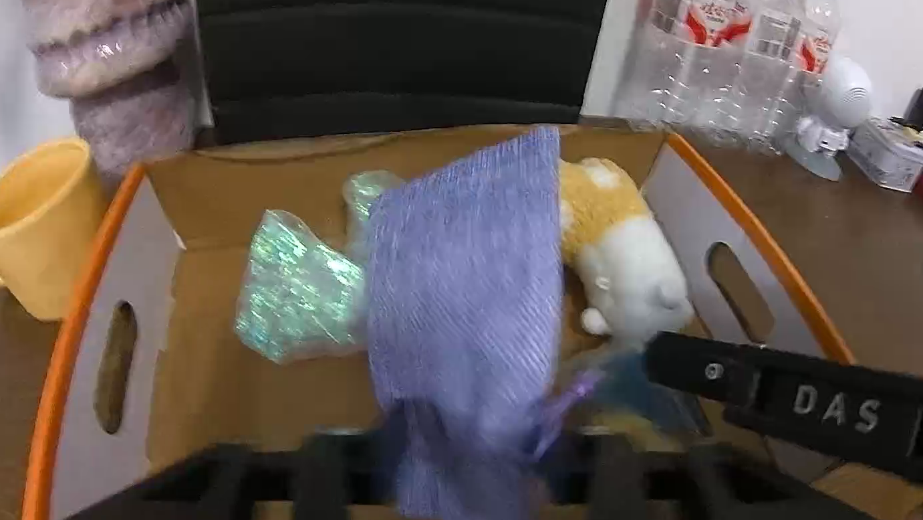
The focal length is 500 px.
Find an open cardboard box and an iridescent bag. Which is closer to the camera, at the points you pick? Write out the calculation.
Open cardboard box: pixel (75, 321), depth ~ 15.3 cm
Iridescent bag: pixel (295, 291), depth ~ 23.2 cm
Comparison: 15.3 < 23.2
Answer: open cardboard box
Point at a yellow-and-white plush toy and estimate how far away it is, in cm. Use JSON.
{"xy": [623, 251], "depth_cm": 24.8}
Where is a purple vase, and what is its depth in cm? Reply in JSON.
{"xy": [108, 37], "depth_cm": 22.9}
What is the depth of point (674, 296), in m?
0.24
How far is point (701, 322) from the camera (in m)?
0.28
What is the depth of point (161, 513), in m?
0.06
